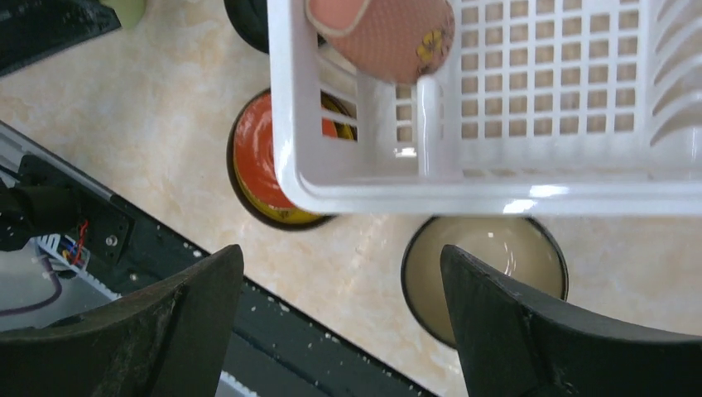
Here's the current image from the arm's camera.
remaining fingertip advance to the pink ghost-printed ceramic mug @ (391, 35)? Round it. 6 inches.
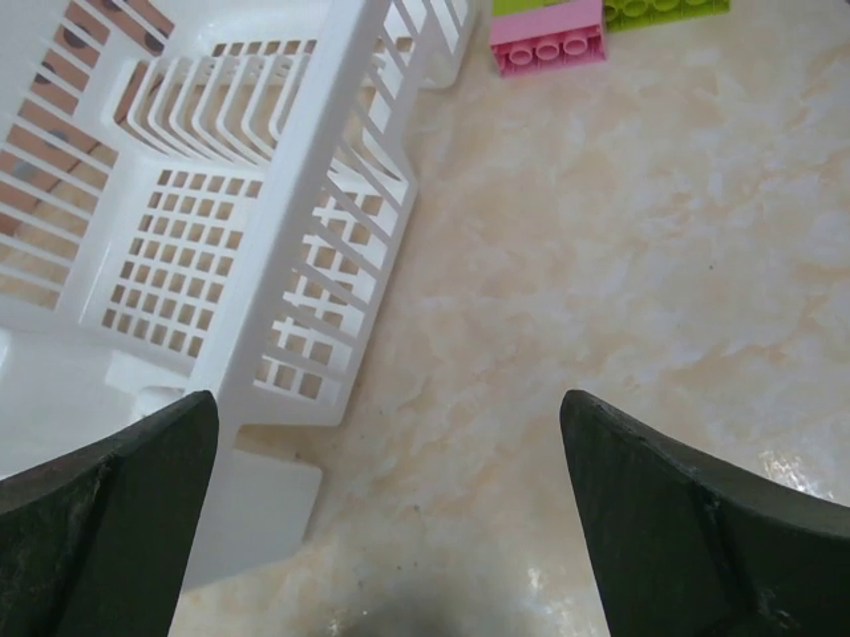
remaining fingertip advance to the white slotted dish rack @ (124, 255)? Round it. 10 inches.
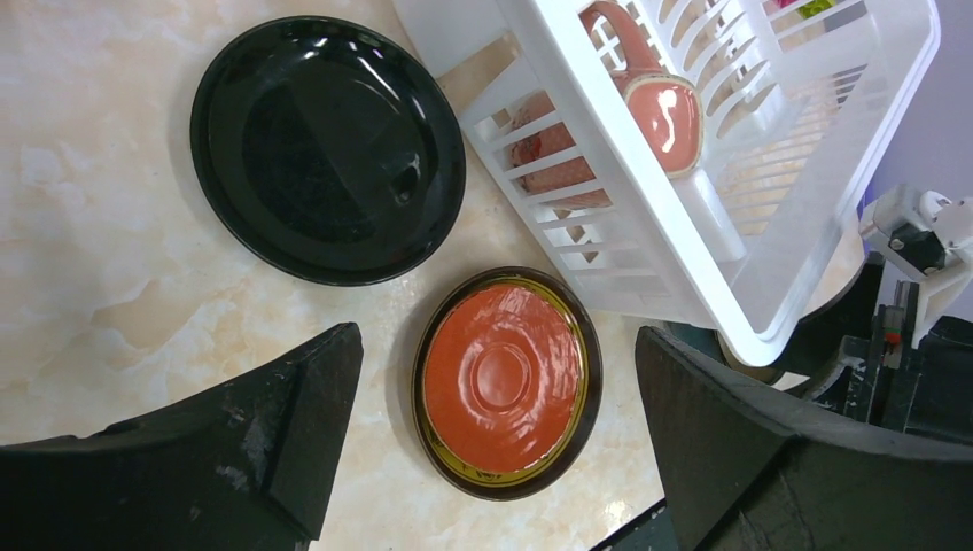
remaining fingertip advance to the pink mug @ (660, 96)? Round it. 5 inches.
